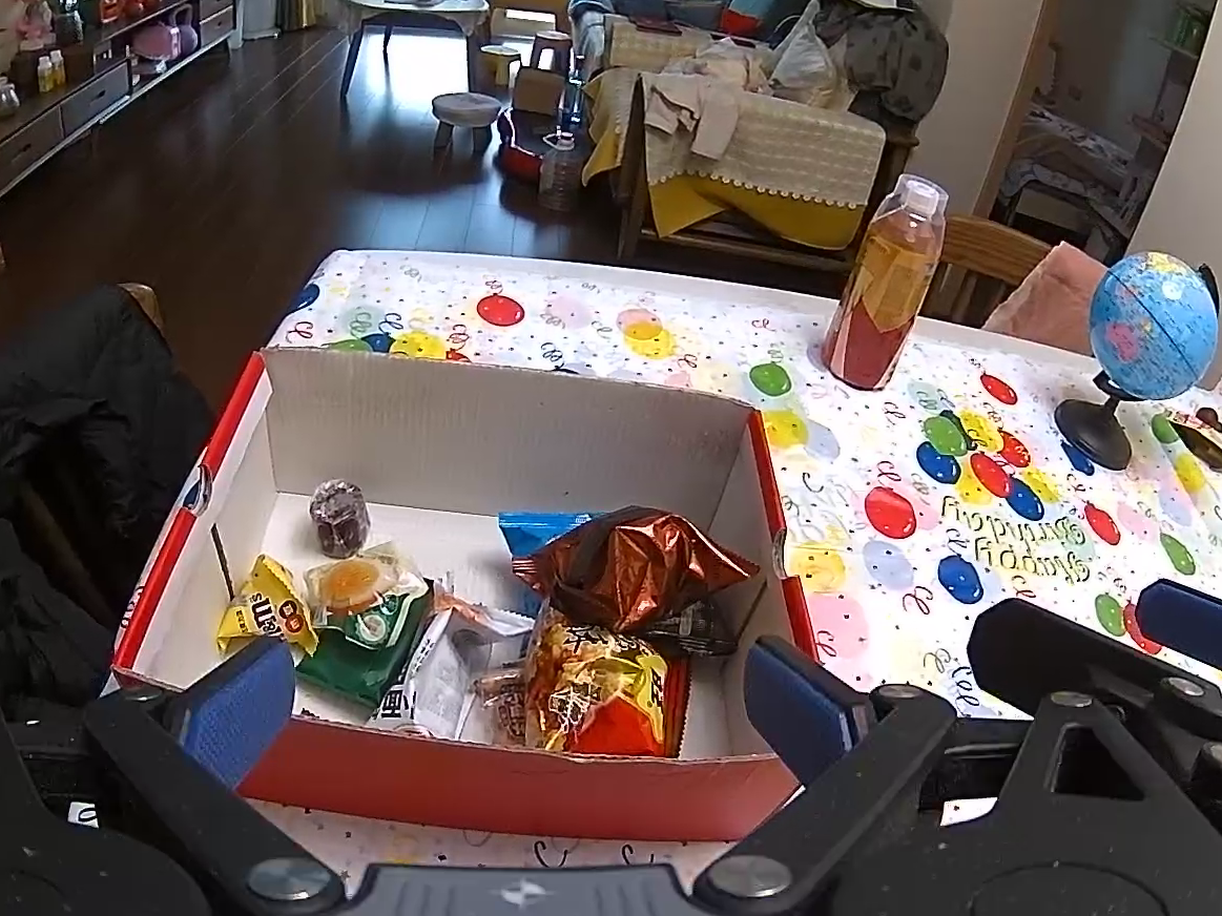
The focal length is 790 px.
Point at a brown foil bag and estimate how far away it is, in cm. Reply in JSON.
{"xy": [633, 566], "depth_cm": 35.5}
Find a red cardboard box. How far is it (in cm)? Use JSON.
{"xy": [519, 782], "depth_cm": 28.4}
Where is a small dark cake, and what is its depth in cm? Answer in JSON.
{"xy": [337, 515], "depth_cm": 43.2}
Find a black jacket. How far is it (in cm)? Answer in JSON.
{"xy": [36, 494], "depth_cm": 54.8}
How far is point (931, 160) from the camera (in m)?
2.010
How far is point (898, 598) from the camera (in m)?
0.466
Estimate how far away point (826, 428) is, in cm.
59.2
